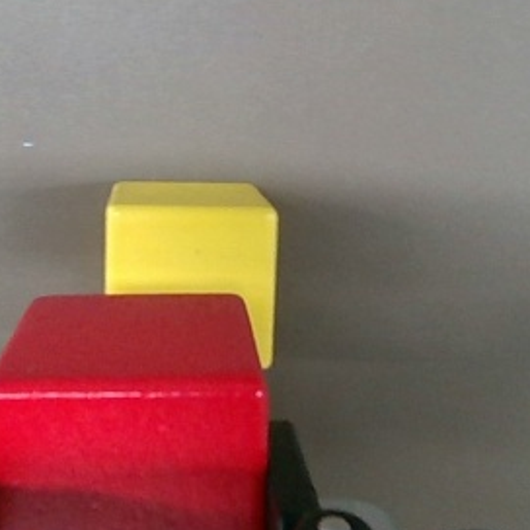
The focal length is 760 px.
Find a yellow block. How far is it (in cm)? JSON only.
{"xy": [176, 234], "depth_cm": 21.7}
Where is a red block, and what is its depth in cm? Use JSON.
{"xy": [123, 400], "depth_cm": 12.8}
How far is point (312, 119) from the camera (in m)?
0.264
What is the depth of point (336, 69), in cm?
26.1
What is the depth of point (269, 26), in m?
0.258
